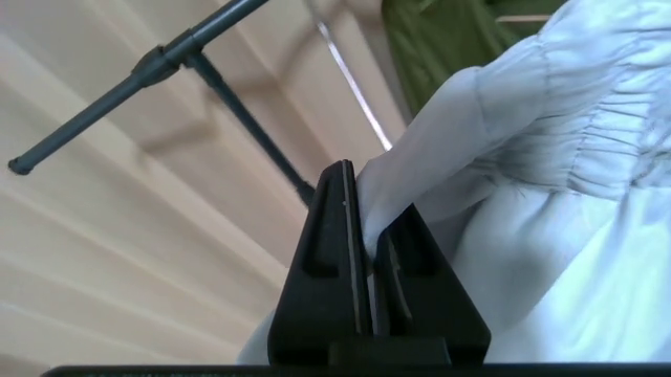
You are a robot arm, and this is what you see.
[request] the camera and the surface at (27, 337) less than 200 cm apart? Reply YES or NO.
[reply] YES
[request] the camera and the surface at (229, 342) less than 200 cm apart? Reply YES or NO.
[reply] YES
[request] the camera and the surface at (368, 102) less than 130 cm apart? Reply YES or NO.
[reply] YES
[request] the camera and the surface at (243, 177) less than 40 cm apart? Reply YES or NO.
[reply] NO
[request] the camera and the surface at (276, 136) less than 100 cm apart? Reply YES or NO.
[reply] YES
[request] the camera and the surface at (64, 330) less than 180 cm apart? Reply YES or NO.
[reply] YES
